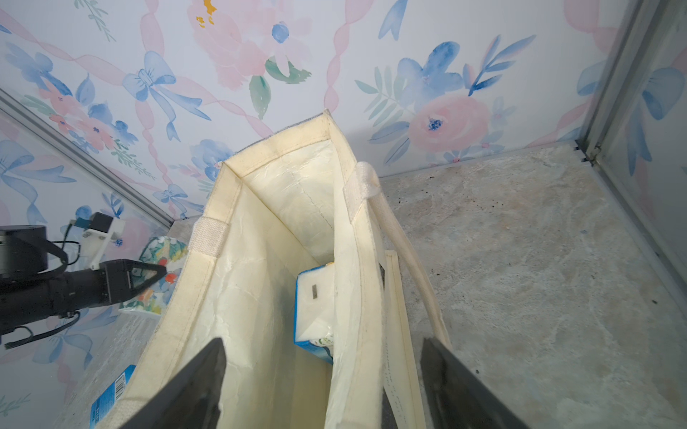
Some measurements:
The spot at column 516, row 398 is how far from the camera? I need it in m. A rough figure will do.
0.29 meters
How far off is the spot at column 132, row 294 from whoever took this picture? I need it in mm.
401 millimeters
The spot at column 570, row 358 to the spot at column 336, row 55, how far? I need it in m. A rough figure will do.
0.53 meters
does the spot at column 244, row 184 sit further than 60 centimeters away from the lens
no
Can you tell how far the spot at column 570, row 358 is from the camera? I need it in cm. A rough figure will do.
29 centimeters
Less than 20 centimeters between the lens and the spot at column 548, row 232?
no
